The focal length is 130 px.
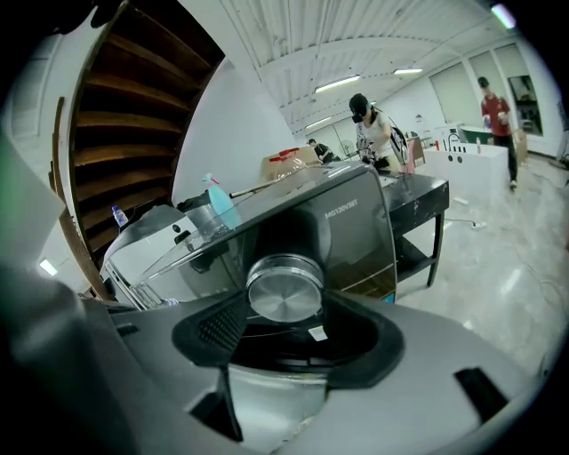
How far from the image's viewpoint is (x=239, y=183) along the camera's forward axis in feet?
5.015

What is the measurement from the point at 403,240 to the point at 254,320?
114.9 cm

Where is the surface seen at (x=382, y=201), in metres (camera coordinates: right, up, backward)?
(0.077, 0.018, -0.090)

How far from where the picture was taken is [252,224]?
0.331 feet

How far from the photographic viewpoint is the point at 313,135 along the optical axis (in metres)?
5.434

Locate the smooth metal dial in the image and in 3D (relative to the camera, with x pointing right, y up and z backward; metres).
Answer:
[284, 285], at (0.001, -0.045, -0.094)

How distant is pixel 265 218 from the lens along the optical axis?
99 mm

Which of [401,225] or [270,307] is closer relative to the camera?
[270,307]

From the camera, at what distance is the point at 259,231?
0.332ft

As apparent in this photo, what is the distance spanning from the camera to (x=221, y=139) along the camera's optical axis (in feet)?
4.307

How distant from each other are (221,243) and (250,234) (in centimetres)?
2.8

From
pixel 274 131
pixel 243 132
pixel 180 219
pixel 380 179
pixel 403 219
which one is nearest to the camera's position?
pixel 403 219

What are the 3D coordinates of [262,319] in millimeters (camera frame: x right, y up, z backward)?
(-24, -107, -132)

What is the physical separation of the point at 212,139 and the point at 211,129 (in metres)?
0.120

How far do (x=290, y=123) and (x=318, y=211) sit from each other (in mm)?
5719

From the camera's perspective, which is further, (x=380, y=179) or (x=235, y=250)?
(x=380, y=179)

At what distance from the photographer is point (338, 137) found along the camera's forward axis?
547.6 centimetres

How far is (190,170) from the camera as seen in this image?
56.09 inches
